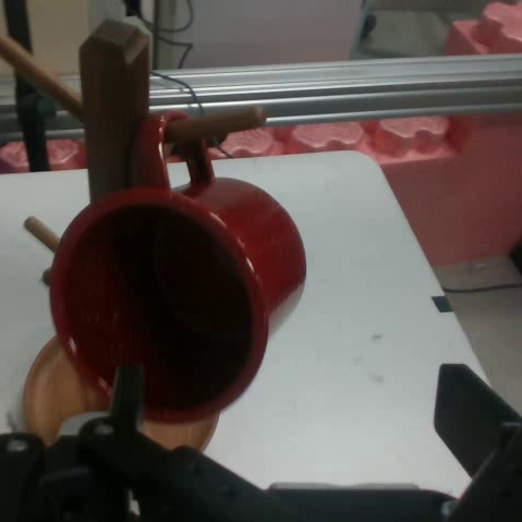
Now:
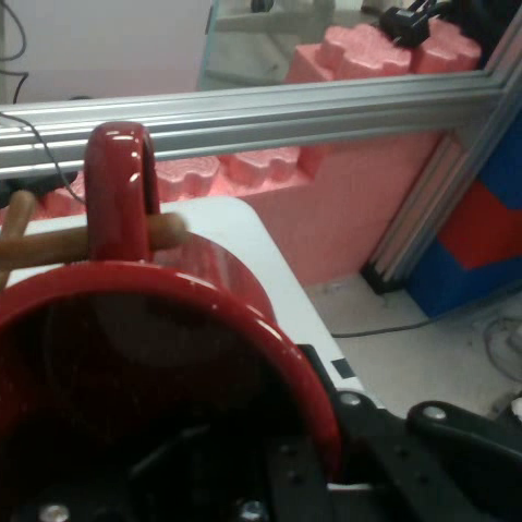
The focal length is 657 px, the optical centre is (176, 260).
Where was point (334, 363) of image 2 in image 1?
[433, 298]
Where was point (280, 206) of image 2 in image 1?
[423, 177]
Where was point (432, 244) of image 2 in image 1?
out of view
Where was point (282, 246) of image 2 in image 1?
[424, 220]
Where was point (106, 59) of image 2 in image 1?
[263, 32]
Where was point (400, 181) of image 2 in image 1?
out of view
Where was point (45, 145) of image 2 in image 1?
[199, 105]
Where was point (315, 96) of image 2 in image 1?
[462, 68]
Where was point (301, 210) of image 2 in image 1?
[445, 184]
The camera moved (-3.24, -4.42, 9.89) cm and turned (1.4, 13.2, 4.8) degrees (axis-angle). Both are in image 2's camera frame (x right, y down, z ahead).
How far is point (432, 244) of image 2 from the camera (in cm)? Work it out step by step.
Match in image 1: out of view, so can't triangulate
Depth ≈ 126.2 cm
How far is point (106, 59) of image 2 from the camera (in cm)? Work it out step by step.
Match in image 1: (263, 32)
Lens distortion: small
Corrected for the turn = (263, 32) rotated by (-1.4, -13.2, -4.8) degrees = (92, 50)
Disparity in x = 92 - 106 = -14 px
Pixels from centre = 92 - 176 = -84 px
Depth = (focal length · move right - pixels from centre · move ahead) / disparity = (657 · (-3.24) - (-84) · 9.89) / (-14) = (-2128.68 - (-830.76)) / (-14) = -1297.92 / (-14) = 92.7 cm
